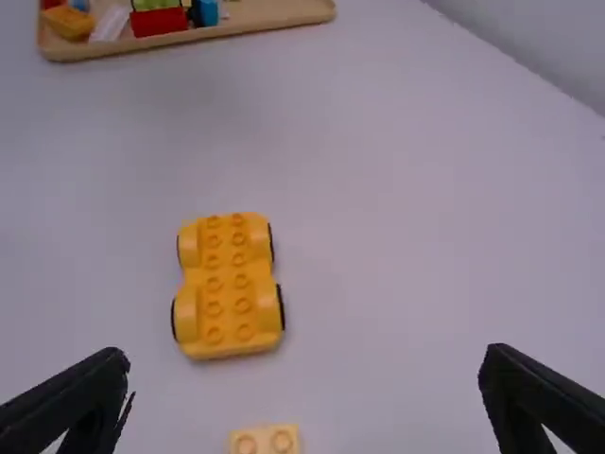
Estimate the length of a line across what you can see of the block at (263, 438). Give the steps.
Actual span ≈ 3.3 cm
Edge pixels: (228, 438), (299, 438)
Span in pixels = 299 − 228 = 71 px
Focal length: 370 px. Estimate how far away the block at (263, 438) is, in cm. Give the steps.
Depth = focal length × actual span ÷ span in pixels = 370 × 3.3 ÷ 71 = 17.2 cm
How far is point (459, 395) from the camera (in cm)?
20.1
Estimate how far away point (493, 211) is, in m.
0.289
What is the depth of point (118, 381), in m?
0.092
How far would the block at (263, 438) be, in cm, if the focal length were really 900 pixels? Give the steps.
Depth = focal length × actual span ÷ span in pixels = 900 × 3.3 ÷ 71 = 41.8 cm
